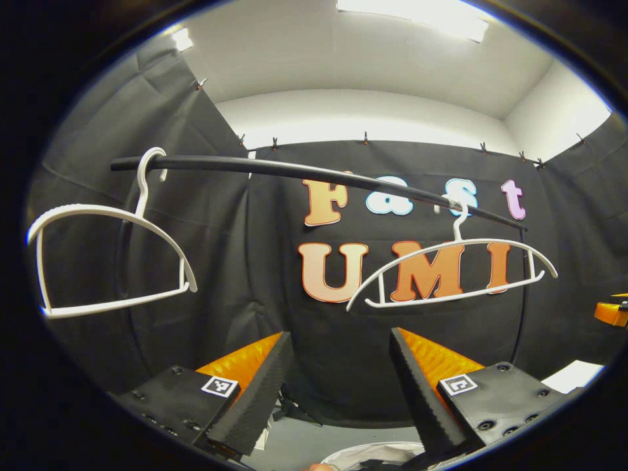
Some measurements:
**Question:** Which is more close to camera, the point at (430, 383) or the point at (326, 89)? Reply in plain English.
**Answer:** The point at (430, 383) is the nearer one.

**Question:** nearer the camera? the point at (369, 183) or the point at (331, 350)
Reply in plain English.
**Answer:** Should be the point at (369, 183).

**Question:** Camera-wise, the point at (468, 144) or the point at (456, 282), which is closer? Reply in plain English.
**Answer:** The point at (456, 282), by the look of it.

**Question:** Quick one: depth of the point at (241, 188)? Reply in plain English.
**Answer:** I'd estimate 44.3 in.

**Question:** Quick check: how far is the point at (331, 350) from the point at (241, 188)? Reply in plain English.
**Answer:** roughly 42.4 in

